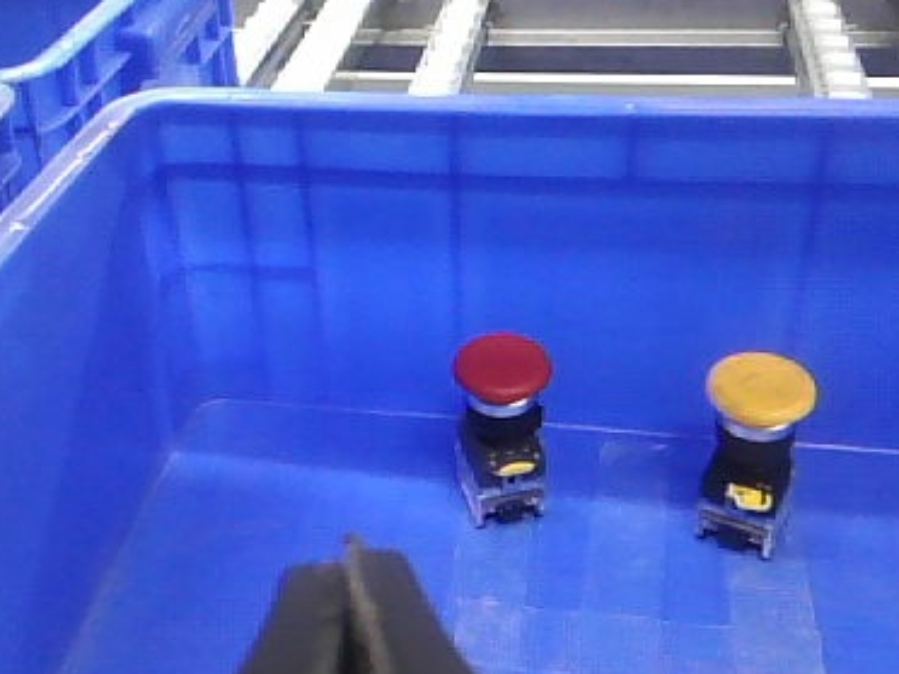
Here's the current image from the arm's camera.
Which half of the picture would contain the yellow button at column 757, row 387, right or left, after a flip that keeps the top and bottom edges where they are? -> left
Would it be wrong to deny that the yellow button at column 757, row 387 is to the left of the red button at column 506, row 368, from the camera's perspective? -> no
